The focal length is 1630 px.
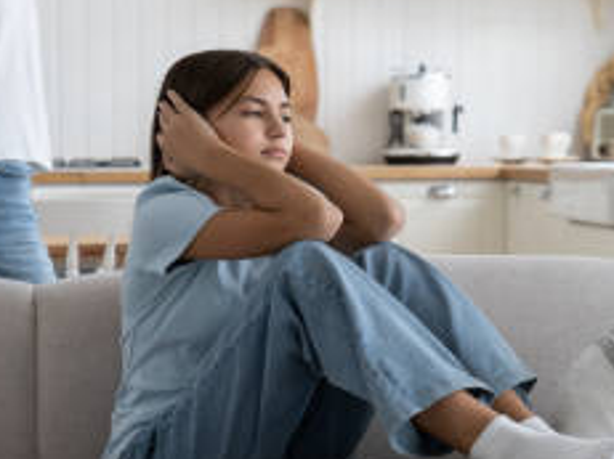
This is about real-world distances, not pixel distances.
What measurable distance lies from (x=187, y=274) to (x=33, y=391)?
35 cm

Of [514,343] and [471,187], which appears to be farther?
[471,187]

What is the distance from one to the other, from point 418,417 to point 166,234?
0.43m

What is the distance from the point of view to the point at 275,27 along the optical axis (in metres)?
5.48

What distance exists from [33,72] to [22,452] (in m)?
0.58

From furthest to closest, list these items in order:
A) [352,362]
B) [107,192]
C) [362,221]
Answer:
1. [107,192]
2. [362,221]
3. [352,362]

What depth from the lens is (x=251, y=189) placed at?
7.22 feet

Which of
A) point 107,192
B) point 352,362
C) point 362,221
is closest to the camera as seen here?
point 352,362

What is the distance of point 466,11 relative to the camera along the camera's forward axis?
5545mm

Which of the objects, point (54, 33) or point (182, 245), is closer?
point (182, 245)

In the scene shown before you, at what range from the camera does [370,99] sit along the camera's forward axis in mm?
5544

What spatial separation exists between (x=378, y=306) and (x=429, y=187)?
3.00m

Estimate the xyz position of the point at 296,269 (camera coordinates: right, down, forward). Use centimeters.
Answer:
(-1, 5, 204)

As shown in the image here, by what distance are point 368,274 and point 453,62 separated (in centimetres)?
344

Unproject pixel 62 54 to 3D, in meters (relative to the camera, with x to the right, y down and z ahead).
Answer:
(-0.82, -0.59, 5.45)

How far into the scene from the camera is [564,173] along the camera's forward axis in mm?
4352

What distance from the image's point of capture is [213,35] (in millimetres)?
5501

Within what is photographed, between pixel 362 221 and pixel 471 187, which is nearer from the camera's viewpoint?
pixel 362 221

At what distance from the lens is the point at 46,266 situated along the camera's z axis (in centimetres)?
252

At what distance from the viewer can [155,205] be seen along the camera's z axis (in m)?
2.21

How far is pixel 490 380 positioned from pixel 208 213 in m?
0.43

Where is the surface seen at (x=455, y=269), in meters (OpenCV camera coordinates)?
(0.23, 0.06, 2.50)

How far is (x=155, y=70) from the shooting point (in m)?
5.48
